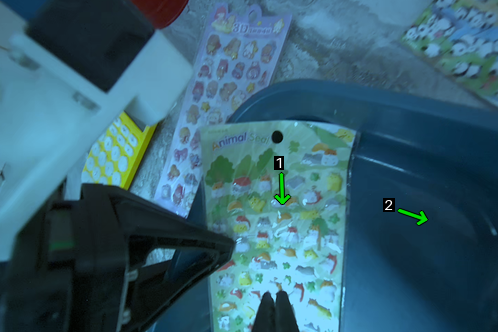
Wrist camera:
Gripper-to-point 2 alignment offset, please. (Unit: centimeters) right 8.8 and up 0.3
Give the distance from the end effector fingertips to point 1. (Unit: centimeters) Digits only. 6.8
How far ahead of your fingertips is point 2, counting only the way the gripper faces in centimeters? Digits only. 5.0
